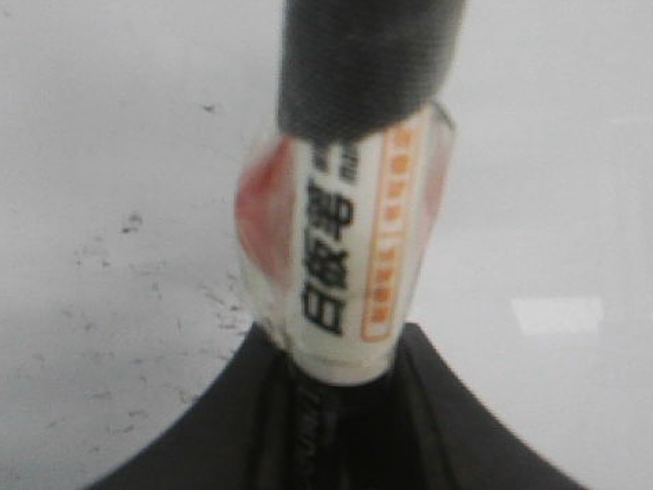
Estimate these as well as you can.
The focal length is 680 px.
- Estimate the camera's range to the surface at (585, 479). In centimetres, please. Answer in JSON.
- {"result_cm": 25.4}
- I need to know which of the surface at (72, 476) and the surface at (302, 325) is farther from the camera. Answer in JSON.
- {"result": "surface at (72, 476)"}
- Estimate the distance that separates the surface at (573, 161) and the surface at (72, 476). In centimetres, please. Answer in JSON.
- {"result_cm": 19.5}
